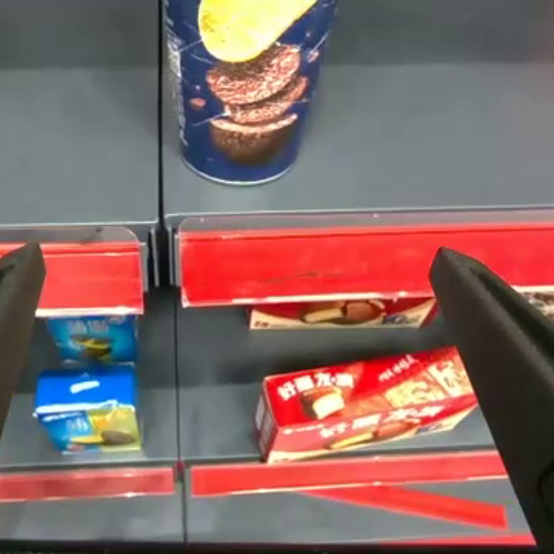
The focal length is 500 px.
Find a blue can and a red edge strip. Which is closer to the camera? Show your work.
Blue can: pixel (246, 45), depth ≈ 20.3 cm
Red edge strip: pixel (131, 482), depth ≈ 56.8 cm
Comparison: 20.3 < 56.8
Answer: blue can
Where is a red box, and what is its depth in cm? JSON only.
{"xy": [336, 408], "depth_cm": 49.5}
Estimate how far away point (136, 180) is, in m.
0.266
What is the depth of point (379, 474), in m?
0.580
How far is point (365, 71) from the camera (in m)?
0.323
